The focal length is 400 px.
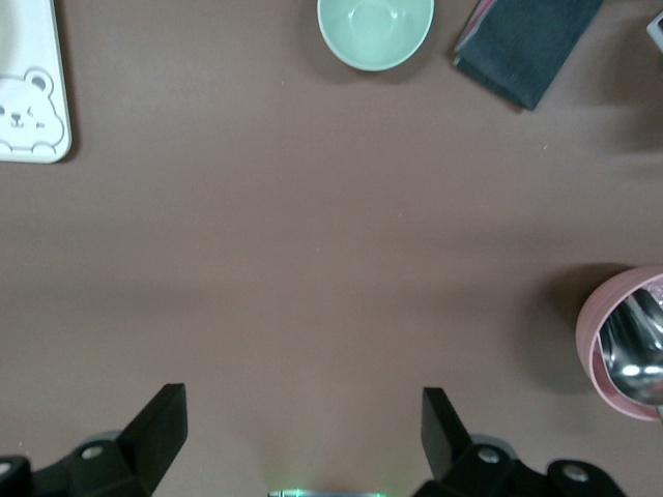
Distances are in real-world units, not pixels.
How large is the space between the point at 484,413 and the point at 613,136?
42.4cm

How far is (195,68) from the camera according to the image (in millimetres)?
486

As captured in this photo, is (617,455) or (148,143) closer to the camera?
(148,143)

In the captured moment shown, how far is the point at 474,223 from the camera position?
52.9 centimetres

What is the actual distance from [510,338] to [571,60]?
36.7 cm

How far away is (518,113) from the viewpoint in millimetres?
491

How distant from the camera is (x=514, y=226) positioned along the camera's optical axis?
52.9cm

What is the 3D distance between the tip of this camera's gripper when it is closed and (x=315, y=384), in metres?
0.458

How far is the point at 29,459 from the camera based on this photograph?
0.644 meters

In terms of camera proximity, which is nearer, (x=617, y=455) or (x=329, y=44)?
(x=329, y=44)

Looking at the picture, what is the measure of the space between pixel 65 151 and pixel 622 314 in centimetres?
73.9

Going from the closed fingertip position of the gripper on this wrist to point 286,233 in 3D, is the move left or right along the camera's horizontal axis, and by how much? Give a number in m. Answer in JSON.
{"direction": "left", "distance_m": 0.053}

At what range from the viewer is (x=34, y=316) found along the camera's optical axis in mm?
578

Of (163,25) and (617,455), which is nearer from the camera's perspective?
(163,25)

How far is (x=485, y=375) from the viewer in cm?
58.8

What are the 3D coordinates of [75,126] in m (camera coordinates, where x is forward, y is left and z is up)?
(0.507, 0.330, 0.157)

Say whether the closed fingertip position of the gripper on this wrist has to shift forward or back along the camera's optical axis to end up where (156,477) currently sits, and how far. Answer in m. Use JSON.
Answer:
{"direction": "back", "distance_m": 0.038}

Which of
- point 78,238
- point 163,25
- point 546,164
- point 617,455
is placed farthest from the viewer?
point 617,455

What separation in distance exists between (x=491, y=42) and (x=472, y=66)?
3.0 cm

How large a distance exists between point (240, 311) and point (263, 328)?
0.041 meters

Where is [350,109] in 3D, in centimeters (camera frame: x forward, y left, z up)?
(49.4, -2.0, 17.4)

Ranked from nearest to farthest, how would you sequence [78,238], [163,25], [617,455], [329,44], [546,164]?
[329,44] < [163,25] < [546,164] < [78,238] < [617,455]

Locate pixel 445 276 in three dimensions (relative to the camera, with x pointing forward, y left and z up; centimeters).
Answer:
(55.0, -15.3, -3.7)

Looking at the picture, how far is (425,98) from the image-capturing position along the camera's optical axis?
489mm

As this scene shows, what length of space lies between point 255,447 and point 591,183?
24.29 inches

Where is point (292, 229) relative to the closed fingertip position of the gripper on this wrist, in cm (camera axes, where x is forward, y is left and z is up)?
(37.3, 4.4, 8.7)

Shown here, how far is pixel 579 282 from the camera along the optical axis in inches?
21.55
